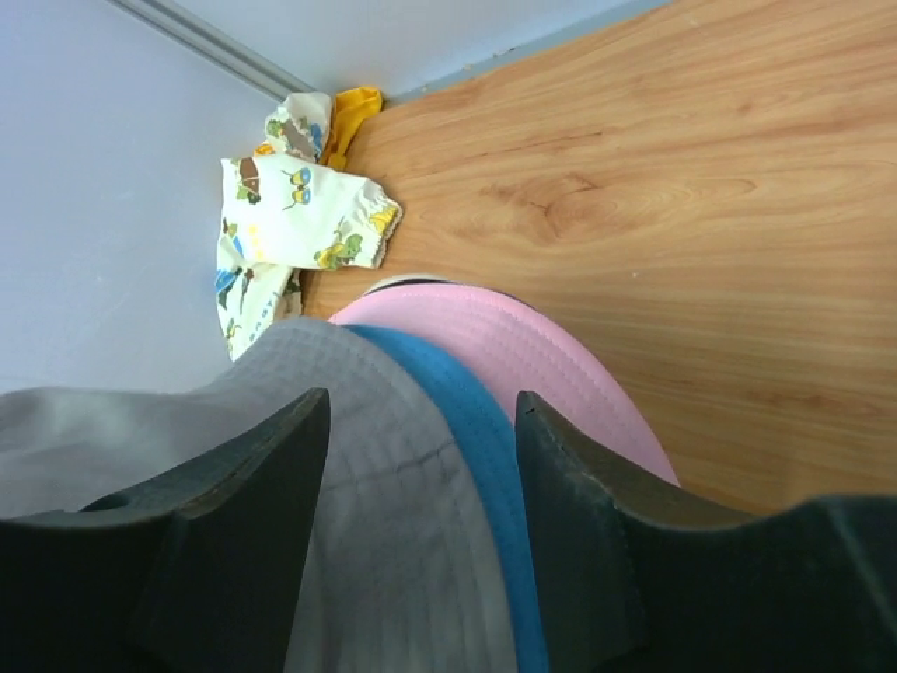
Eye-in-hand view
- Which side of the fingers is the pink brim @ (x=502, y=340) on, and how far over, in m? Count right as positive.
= +0.028
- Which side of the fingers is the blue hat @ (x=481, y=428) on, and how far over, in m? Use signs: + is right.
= +0.018
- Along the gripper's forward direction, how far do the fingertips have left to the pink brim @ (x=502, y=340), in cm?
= 4.9
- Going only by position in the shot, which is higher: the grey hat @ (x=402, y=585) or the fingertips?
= The fingertips.
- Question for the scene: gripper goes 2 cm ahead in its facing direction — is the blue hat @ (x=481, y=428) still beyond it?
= No.
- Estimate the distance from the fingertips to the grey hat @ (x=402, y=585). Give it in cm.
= 4.8
